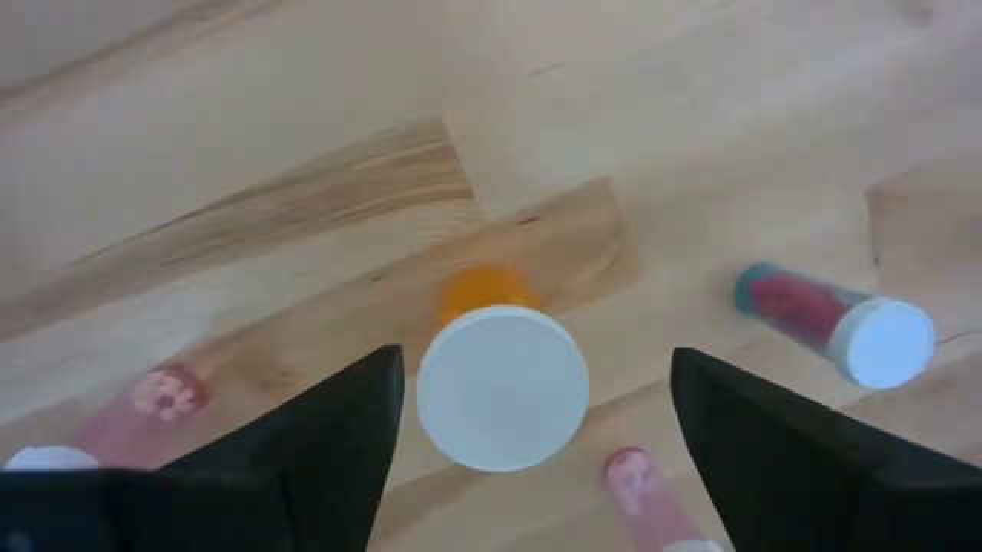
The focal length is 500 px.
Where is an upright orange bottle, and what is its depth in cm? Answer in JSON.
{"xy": [502, 382], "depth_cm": 12.3}
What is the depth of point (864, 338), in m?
0.136
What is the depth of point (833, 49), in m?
0.173
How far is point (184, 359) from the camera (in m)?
0.178
